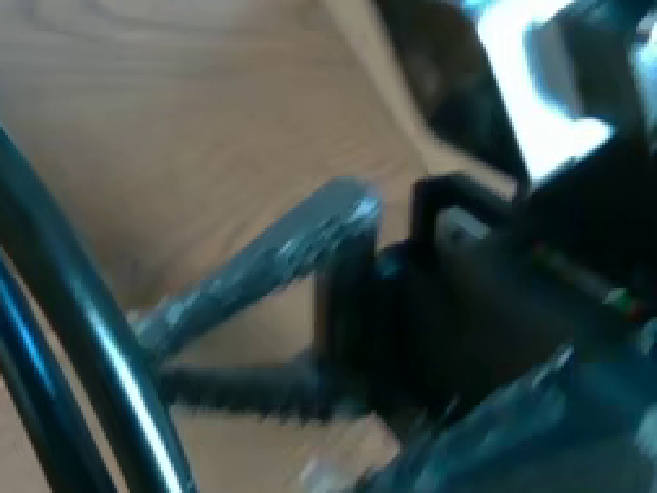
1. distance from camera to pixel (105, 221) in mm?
610 mm
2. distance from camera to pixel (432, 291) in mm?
211 mm
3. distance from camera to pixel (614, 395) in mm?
145 mm
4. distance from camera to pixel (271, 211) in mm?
768 mm
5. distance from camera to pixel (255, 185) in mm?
772 mm
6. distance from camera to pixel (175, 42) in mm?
791 mm
